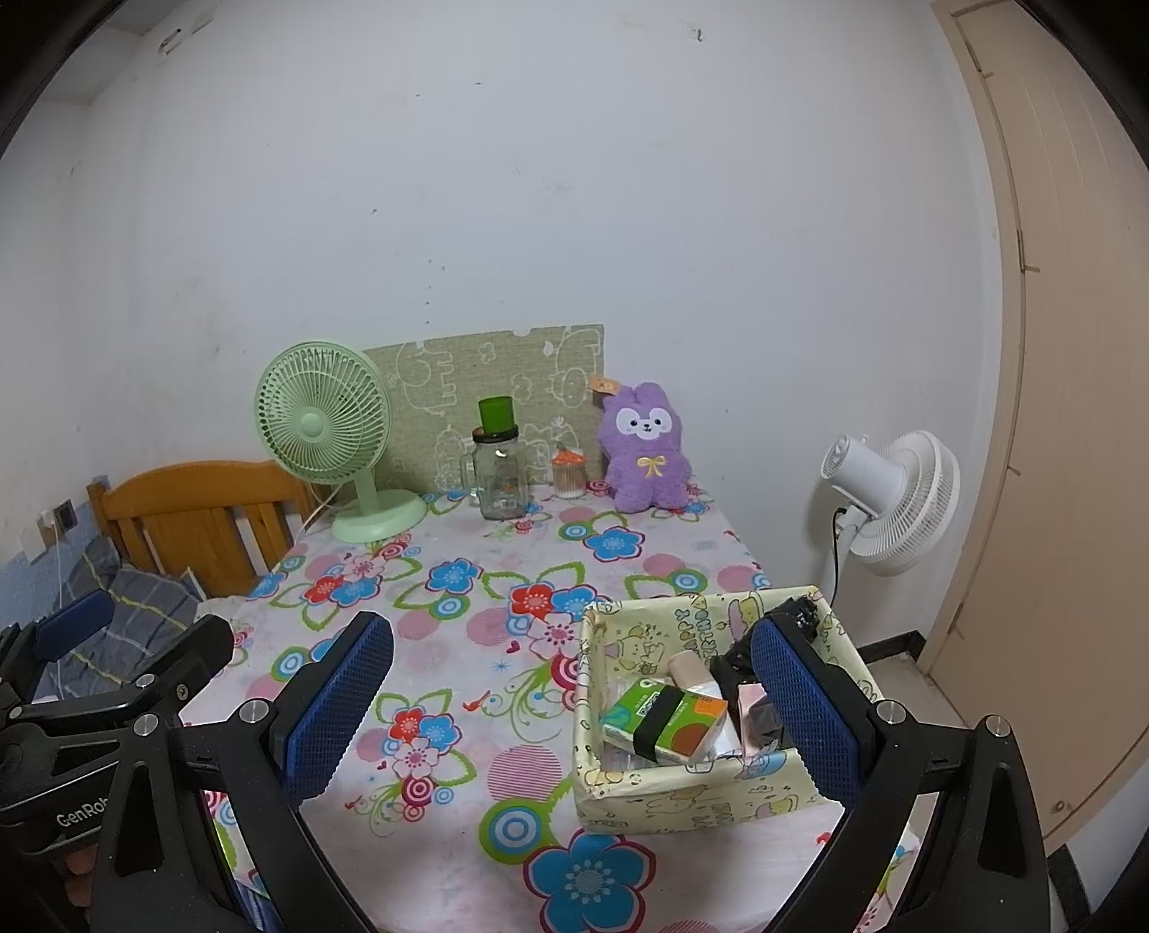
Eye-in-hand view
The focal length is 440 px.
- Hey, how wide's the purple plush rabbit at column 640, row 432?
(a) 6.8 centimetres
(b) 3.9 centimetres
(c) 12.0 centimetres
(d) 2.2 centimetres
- (c) 12.0 centimetres
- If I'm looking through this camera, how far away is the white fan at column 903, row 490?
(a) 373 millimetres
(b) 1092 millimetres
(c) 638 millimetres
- (c) 638 millimetres
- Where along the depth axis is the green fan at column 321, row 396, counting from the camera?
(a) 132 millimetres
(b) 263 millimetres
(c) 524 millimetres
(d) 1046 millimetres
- (c) 524 millimetres
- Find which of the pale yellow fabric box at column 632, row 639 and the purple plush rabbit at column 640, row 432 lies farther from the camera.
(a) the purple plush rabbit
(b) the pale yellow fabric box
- (a) the purple plush rabbit
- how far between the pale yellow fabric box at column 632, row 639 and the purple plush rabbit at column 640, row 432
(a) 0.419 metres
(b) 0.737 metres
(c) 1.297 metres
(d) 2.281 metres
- (a) 0.419 metres
